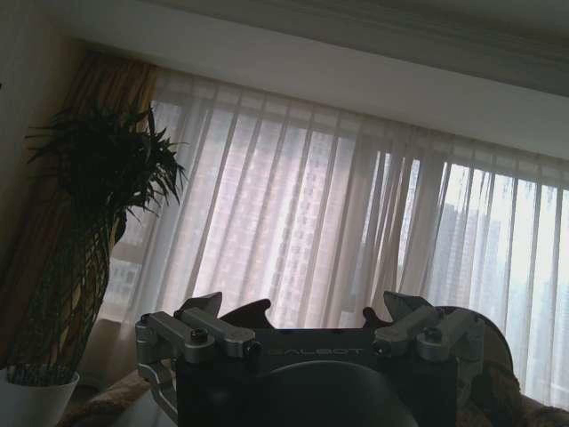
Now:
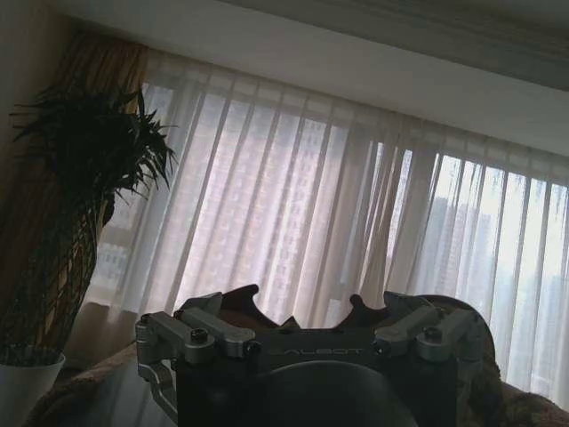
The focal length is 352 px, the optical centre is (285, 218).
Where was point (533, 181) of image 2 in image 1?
[544, 187]
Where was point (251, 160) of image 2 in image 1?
[259, 172]
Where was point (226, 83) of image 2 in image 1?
[233, 98]
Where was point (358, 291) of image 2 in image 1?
[370, 303]
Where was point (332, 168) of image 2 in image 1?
[341, 178]
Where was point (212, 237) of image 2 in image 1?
[222, 252]
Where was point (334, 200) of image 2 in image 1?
[343, 211]
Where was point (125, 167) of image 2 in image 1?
[137, 185]
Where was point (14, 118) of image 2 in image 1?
[29, 140]
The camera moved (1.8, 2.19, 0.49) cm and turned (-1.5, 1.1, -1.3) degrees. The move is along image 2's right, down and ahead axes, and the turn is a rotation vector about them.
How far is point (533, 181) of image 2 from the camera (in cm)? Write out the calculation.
Same point in image 1: (544, 187)
Lens distortion: small
Without the rotation = (544, 187) rotated by (1.5, -1.1, 1.3) degrees = (535, 184)
Shift in y = 184 − 181 = 3 px, too small to triangulate
Depth ≈ 266.5 cm
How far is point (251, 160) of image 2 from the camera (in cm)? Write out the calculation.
Same point in image 1: (259, 172)
Lens distortion: small
Without the rotation = (259, 172) rotated by (1.5, -1.1, 1.3) degrees = (253, 162)
Shift in x = 253 − 251 = 2 px, too small to triangulate
Depth ≈ 254.1 cm
